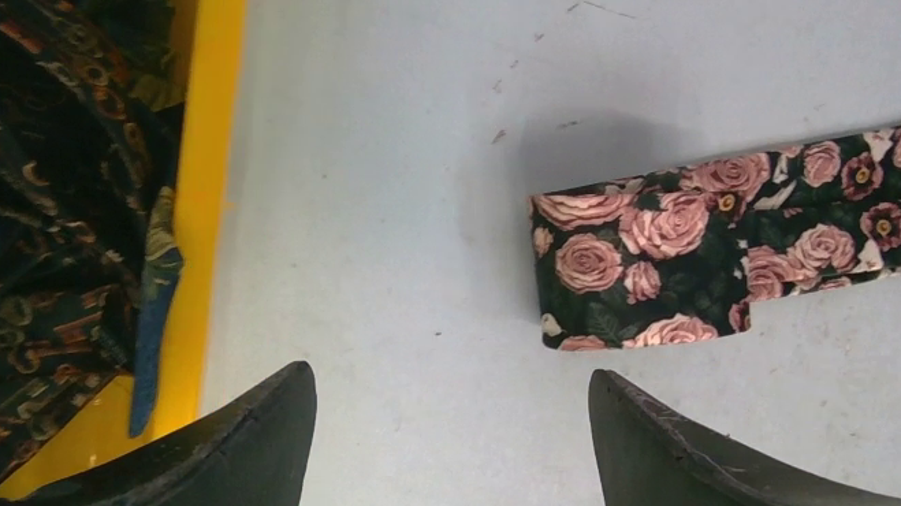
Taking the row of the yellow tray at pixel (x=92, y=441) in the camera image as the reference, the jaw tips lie above it.
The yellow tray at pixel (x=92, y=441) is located 16.0 centimeters from the end effector's fingertips.
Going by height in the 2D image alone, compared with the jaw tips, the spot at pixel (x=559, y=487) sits lower.
